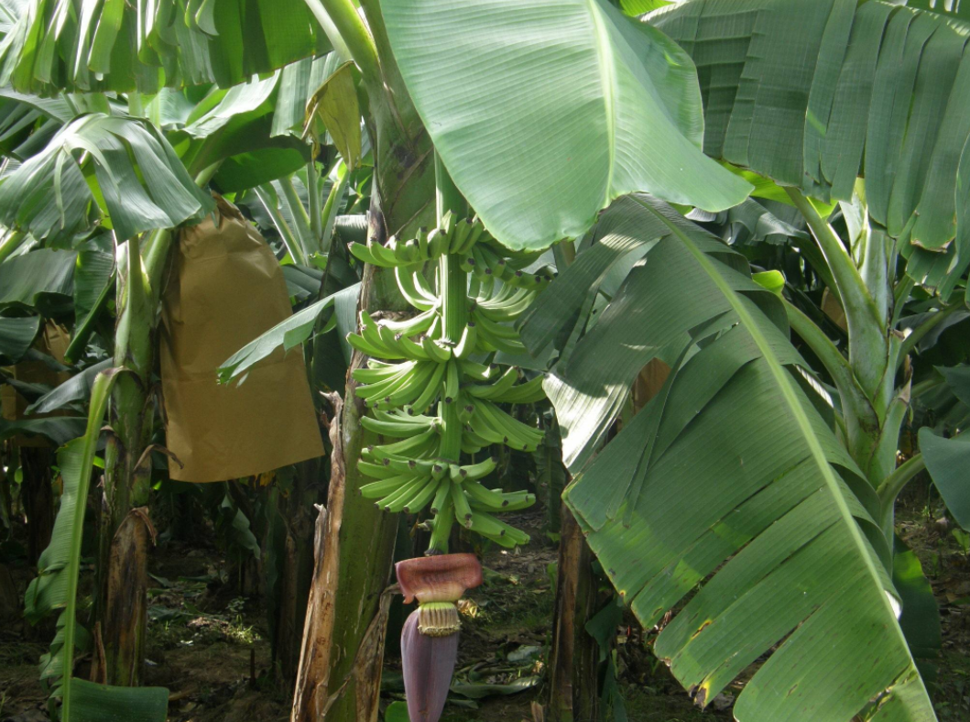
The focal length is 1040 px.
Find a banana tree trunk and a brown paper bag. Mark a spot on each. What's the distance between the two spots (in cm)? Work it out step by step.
Banana tree trunk: pixel (128, 478), depth ≈ 341.4 cm
Brown paper bag: pixel (210, 334), depth ≈ 329.3 cm
Gap in the image plane ≈ 55.8 cm
Depth gap = 341.4 - 329.3 = 12.1 cm
Straight-line distance = √(gap in the image plane² + depth gap²) = √(55.8² + 12.1²) = 57.1 cm
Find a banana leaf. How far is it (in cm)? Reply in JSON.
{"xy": [288, 333], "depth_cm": 271.1}
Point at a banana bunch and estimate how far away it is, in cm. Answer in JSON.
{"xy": [446, 379], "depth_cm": 209.5}
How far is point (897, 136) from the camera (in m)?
2.35
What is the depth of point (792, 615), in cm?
197.2
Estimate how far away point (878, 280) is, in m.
2.95
